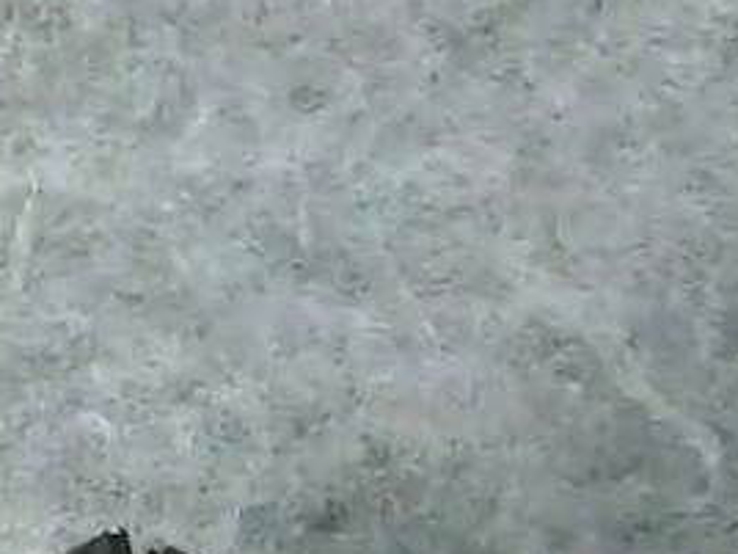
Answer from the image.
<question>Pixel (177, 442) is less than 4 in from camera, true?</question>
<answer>No</answer>
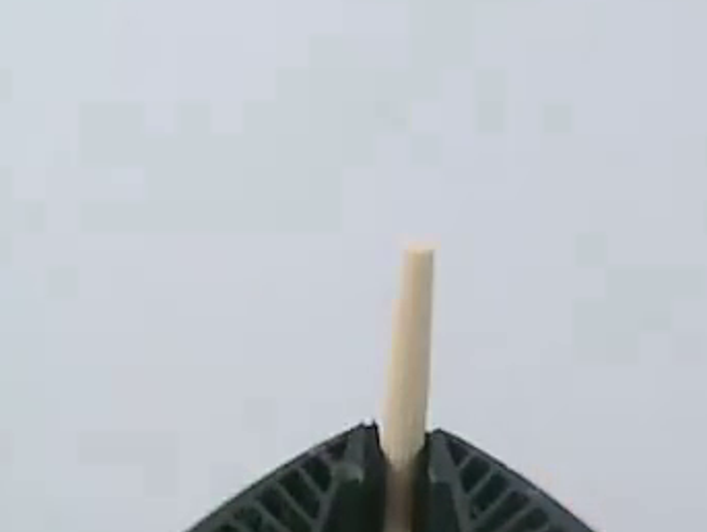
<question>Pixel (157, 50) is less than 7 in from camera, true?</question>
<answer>No</answer>
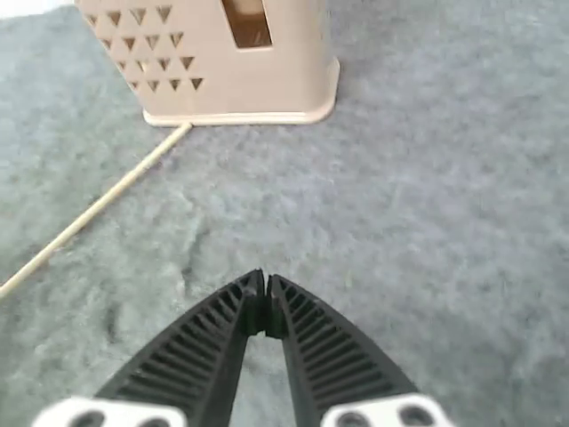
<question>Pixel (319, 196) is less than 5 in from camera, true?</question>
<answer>No</answer>
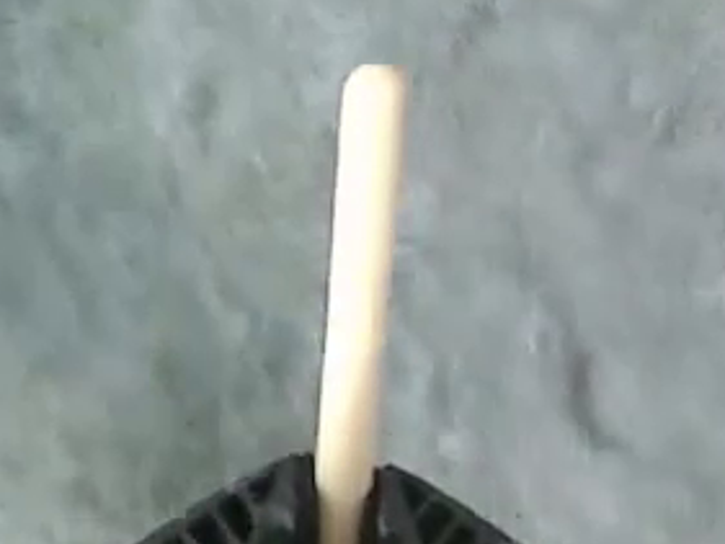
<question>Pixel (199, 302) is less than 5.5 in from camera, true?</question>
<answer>No</answer>
